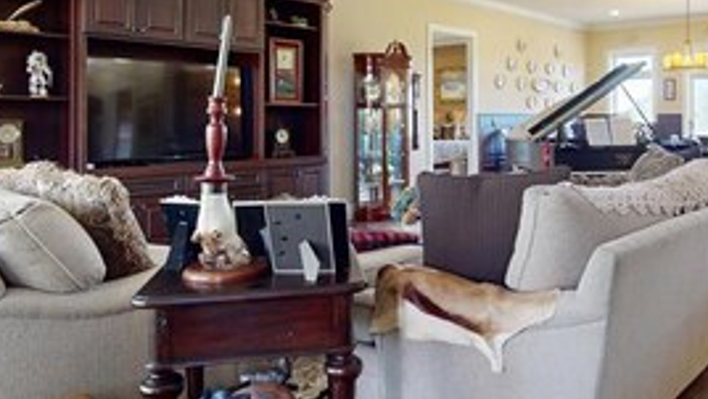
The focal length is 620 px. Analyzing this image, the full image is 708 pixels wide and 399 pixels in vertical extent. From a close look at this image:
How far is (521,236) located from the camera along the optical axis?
75.2 inches

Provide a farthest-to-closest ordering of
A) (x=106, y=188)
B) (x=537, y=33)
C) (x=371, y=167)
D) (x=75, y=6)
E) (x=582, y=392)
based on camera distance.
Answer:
(x=537, y=33), (x=371, y=167), (x=75, y=6), (x=106, y=188), (x=582, y=392)

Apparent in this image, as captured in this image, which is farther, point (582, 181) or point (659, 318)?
point (582, 181)

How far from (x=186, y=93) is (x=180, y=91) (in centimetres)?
5

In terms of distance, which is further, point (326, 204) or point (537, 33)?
point (537, 33)

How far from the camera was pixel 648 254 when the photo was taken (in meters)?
1.75

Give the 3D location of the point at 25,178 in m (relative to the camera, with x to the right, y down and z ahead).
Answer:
(-1.22, -0.11, 2.71)

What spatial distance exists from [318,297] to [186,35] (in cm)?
396

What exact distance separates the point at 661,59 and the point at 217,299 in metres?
9.93

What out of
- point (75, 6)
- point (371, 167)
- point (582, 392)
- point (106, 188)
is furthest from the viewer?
point (371, 167)

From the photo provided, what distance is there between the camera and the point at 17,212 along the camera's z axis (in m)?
2.20

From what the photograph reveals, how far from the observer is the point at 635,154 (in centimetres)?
613

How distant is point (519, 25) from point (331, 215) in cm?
816

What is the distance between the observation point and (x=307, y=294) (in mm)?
1702

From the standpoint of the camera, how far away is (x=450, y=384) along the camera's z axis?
6.76ft

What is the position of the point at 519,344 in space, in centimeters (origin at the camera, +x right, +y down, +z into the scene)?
(50, 42, 182)

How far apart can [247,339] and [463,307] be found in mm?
639

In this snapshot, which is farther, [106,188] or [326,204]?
[106,188]

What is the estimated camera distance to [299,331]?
5.73 ft

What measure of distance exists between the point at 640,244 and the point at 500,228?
1.65 ft

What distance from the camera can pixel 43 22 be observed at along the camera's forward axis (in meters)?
4.88

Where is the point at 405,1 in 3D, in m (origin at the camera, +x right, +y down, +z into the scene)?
(0.67, -2.41, 7.28)

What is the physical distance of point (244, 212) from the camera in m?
1.88
